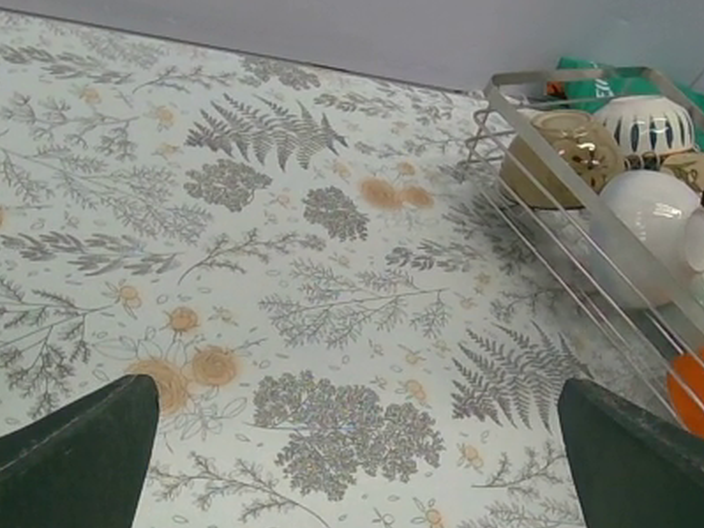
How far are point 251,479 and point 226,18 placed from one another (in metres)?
0.47

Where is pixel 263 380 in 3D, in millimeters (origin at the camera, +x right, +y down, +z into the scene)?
(-56, 74, 438)

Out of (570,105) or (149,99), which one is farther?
(570,105)

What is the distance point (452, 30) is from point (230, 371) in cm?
51.2

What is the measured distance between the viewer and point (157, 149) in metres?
0.55

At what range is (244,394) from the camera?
42.5 cm

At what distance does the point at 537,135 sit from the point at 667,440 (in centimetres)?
49.1

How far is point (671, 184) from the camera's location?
557mm

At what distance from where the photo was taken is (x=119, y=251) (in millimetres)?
463

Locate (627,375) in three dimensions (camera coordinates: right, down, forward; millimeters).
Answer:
(236, 95, 583)

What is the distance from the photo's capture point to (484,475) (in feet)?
1.49

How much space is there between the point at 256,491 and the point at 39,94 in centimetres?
34.8

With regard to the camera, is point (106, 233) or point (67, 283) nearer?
point (67, 283)

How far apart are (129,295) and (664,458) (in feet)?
1.28

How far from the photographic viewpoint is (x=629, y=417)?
0.11m

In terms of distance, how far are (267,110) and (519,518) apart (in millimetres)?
406

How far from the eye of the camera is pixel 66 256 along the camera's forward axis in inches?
17.48

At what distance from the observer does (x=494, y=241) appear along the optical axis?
638 mm

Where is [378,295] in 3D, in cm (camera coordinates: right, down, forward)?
(2.0, 2.5, 53.0)

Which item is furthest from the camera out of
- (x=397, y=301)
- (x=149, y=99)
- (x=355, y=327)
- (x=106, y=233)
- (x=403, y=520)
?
(x=149, y=99)

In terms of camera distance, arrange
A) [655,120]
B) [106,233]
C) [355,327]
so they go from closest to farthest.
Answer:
[106,233] < [355,327] < [655,120]

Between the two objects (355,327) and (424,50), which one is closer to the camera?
(355,327)

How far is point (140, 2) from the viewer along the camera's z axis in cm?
65.0
